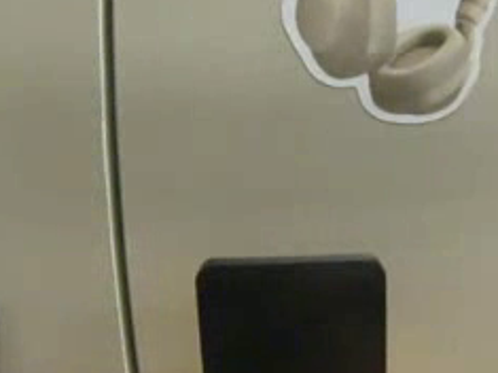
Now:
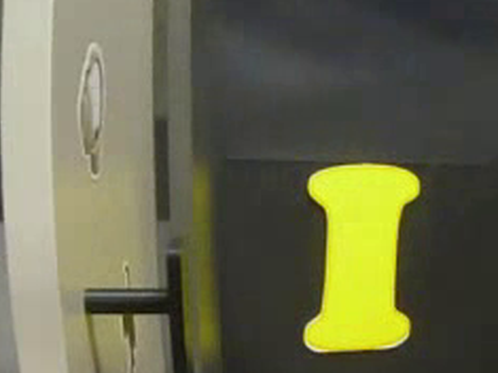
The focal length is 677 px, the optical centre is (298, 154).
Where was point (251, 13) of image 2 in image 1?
out of view
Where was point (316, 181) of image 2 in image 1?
out of view
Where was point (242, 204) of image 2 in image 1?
hidden
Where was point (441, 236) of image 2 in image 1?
out of view
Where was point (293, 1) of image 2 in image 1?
out of view
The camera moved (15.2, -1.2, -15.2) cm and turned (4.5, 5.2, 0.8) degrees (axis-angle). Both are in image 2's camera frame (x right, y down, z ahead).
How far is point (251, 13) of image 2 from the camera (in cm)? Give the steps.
Same point in image 1: out of view, so can't triangulate
Depth by eye ~ 90.8 cm
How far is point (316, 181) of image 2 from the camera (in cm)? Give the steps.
Same point in image 1: out of view, so can't triangulate
Depth by eye ~ 94.2 cm
